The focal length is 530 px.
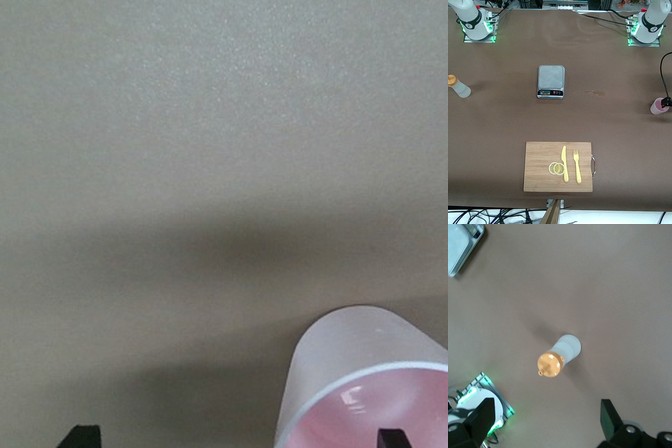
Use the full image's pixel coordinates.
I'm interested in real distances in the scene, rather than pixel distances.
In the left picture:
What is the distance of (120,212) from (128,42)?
0.064 m

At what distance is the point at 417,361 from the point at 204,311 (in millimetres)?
100

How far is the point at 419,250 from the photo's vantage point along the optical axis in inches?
8.13

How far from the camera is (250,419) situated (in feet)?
0.732

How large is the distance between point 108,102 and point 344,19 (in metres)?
0.094

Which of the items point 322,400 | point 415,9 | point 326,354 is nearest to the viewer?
point 326,354

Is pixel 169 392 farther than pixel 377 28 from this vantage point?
Yes

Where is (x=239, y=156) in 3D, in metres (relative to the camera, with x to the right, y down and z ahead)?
(0.006, -0.026, 0.206)

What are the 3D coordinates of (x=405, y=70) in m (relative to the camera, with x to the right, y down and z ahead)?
(0.069, -0.058, 0.196)

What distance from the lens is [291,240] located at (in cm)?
21.0

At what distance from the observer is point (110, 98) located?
206 mm

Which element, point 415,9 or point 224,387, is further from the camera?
point 224,387

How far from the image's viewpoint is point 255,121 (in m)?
0.203

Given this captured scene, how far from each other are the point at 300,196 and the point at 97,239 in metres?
0.083

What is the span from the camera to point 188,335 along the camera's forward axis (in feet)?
0.718

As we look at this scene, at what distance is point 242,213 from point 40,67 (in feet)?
0.307

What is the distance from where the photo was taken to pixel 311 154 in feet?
0.669

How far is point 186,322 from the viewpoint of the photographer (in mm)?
218

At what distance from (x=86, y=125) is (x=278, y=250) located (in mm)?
89

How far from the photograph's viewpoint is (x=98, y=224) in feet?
0.703

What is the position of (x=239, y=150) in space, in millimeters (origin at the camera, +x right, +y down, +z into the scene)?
(6, -28, 206)

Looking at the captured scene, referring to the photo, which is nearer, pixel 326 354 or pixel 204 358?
pixel 326 354

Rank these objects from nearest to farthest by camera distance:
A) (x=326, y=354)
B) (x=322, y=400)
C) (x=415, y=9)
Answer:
(x=326, y=354)
(x=415, y=9)
(x=322, y=400)
